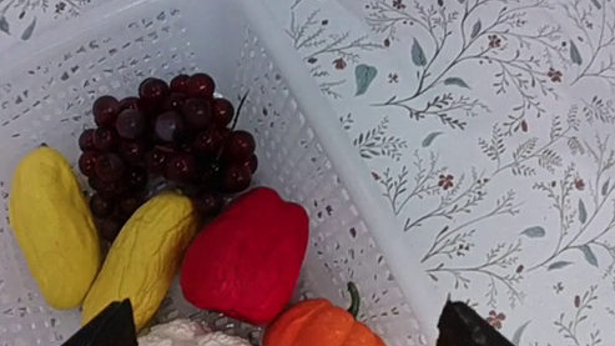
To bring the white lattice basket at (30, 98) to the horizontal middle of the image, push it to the right.
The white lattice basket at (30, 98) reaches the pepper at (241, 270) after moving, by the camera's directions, 16 centimetres to the right, 10 centimetres down and 4 centimetres back.
